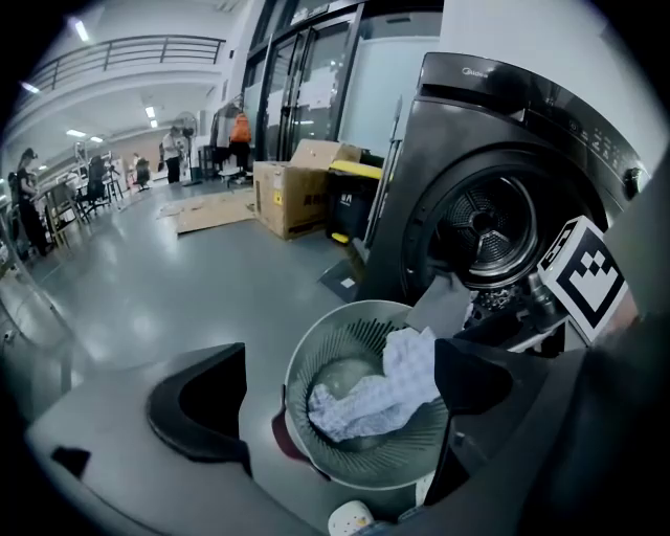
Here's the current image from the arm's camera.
Q: How far is point (486, 228) from where the picture was taken? Report lengths in centimetres. Roughly is fine.
A: 54
Q: How far is point (219, 181) from where the picture was taken? Report lengths in centimetres. Roughly is fine.
A: 242
Q: How far is point (227, 274) from where the picture was taken? Report lengths in centimetres. Roughly is fine.
A: 70
Q: How far is point (326, 295) from where the picture was taken? Report lengths in centimetres. Roughly is fine.
A: 73
